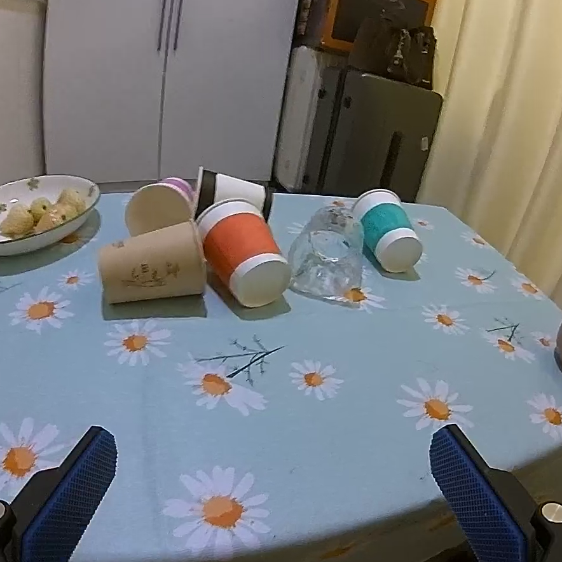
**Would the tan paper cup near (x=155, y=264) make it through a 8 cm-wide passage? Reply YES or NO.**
YES

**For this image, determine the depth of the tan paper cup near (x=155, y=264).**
313 mm

